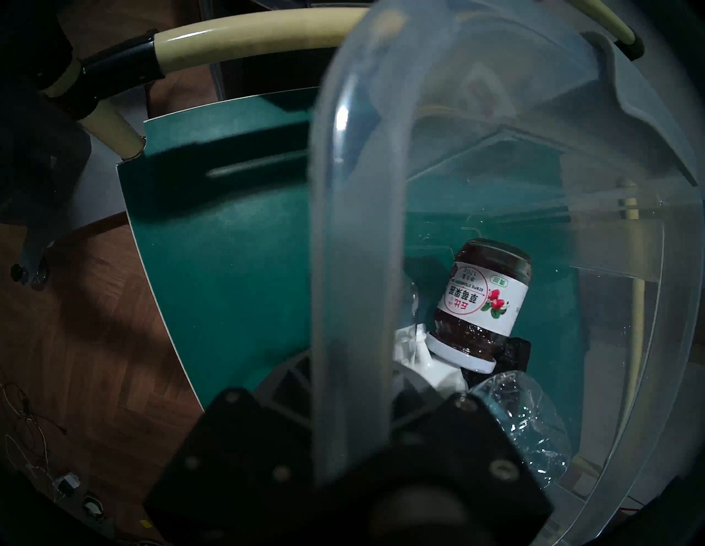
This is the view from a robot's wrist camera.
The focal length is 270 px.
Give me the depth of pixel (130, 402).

About 836 millimeters.

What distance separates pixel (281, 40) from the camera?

Somewhere near 152 millimeters.

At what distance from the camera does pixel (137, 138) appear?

209 millimeters or so.

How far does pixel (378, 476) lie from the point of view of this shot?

Roughly 49 millimeters.

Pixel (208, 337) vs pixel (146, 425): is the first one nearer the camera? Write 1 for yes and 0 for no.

1

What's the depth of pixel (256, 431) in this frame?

62 millimeters or so.

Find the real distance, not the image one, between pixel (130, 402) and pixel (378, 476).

They're about 1211 millimeters apart.

